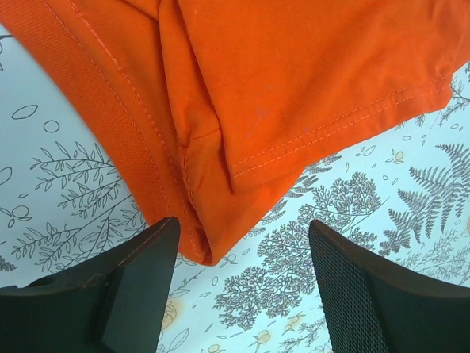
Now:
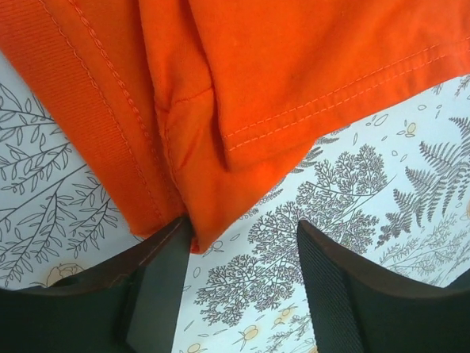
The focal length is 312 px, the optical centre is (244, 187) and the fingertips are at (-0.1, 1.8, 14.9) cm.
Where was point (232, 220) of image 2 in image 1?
[241, 235]
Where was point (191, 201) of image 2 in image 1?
[205, 219]
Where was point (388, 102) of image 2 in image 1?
[363, 136]
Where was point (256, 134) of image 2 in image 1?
[255, 164]
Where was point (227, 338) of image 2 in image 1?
[242, 341]
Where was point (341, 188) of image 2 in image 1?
[337, 209]
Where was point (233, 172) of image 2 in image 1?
[238, 195]
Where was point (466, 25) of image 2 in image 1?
[431, 72]
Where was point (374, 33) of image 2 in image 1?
[348, 83]
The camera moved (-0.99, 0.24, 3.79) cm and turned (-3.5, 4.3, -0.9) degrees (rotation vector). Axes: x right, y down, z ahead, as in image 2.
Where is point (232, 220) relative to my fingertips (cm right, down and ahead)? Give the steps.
In image 1: (241, 235)
Lens distortion: small
Without the rotation = (241, 235) rotated by (3.5, -4.3, 0.9) degrees = (217, 216)
Shift in x = 217 - 232 = -15 px
Pixels from centre = 217 - 244 = -27 px
Depth = (focal length * move right - pixels from centre * move ahead) / shift = (312 * (-0.99) - (-27) * 3.79) / (-15) = (-308.88 - (-102.33)) / (-15) = -206.55 / (-15) = 13.8 cm
Right of the camera = (x - centre x) * depth / focal length = (232 - 244) * 13.8 / 312 = -0.5 cm
Down from the camera = (y - centre y) * depth / focal length = (220 - 187) * 13.8 / 312 = 1.5 cm
Offset = (right, down, depth) - fingertips = (-0.5, 1.5, 13.8) - (-0.1, 1.8, 14.9) = (-0.4, -0.3, -1.1) cm
Between the fingers? maybe
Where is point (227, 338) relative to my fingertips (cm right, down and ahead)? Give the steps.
In image 1: (242, 341)
Lens distortion: small
Without the rotation = (242, 341) rotated by (3.5, -4.3, 0.9) degrees = (217, 318)
Shift in y = 318 - 338 = -20 px
Pixels from centre = 318 - 187 = 131 px
Depth = (focal length * move down - pixels from centre * move ahead) / shift = (312 * 0.24 - 131 * 3.79) / (-20) = (74.88 - 496.49) / (-20) = -421.61 / (-20) = 21.1 cm
Right of the camera = (x - centre x) * depth / focal length = (227 - 244) * 21.1 / 312 = -1.1 cm
Down from the camera = (y - centre y) * depth / focal length = (338 - 187) * 21.1 / 312 = 10.2 cm
Offset = (right, down, depth) - fingertips = (-1.1, 10.2, 21.1) - (-0.1, 1.8, 14.9) = (-1.0, 8.4, 6.2) cm
Between the fingers? no
